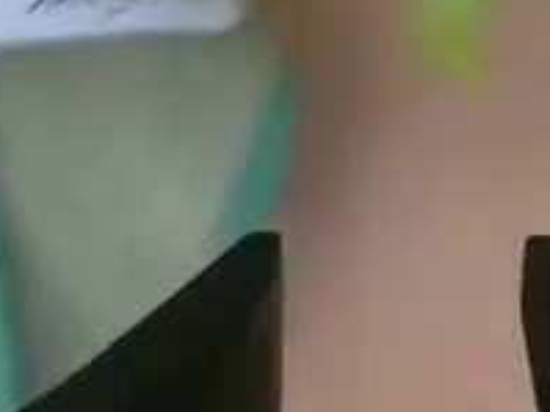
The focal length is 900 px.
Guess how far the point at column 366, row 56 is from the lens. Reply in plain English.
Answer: Its depth is about 13.9 centimetres.
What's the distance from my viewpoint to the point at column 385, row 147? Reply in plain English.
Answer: I'd say 14.3 centimetres.
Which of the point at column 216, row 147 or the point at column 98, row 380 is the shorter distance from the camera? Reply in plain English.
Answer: The point at column 98, row 380, I think.
